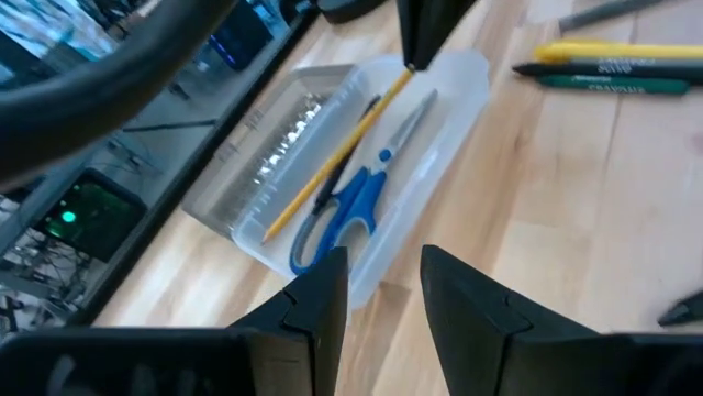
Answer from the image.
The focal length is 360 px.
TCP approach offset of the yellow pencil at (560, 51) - 19.2 cm
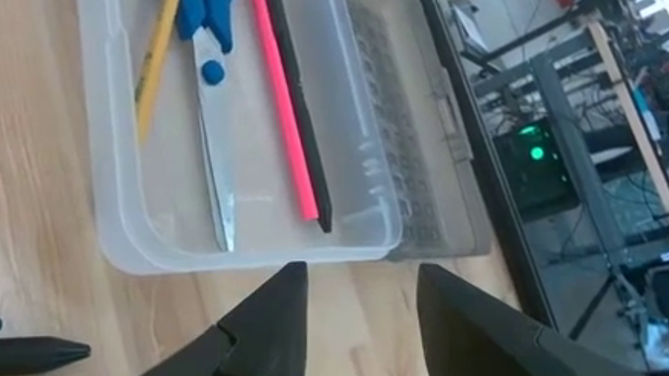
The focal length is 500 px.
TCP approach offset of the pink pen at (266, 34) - 17.0 cm
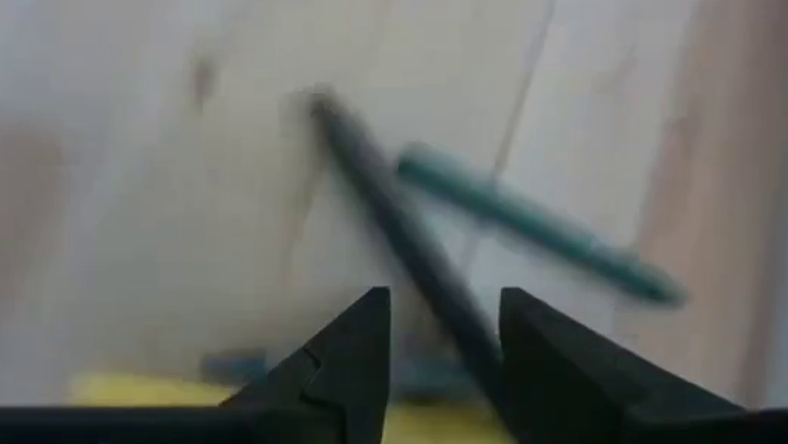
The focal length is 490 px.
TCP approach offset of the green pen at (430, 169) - 2.9 cm
